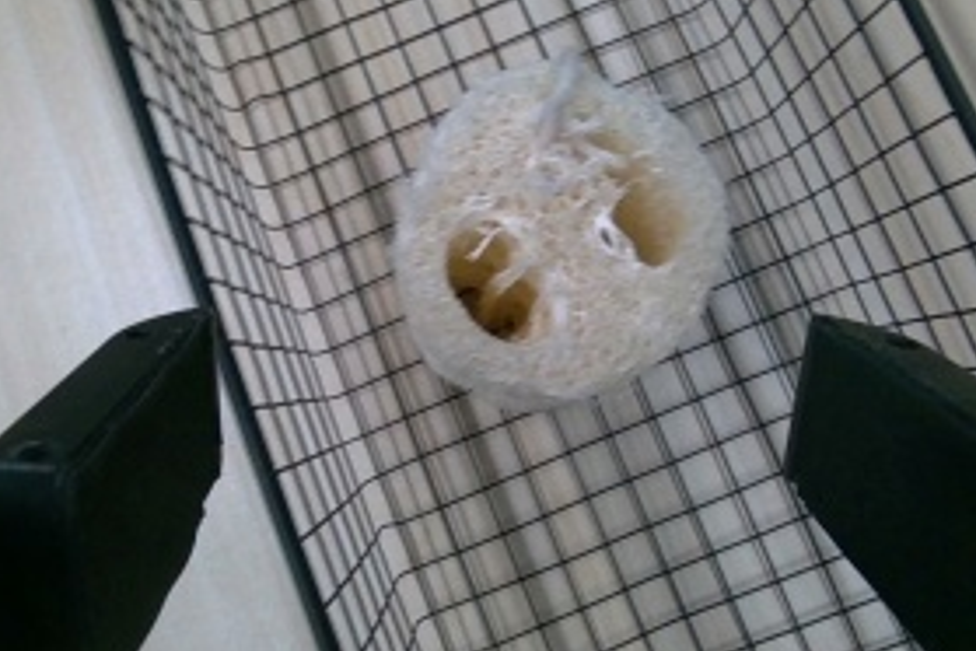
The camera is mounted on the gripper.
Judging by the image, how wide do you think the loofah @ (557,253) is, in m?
0.061 metres or so.
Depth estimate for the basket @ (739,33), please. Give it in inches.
Approximately 8.7 inches.
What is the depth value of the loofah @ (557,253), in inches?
It's about 5.5 inches away.
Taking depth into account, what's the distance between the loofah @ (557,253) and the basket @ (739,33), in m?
About 0.127 metres apart.
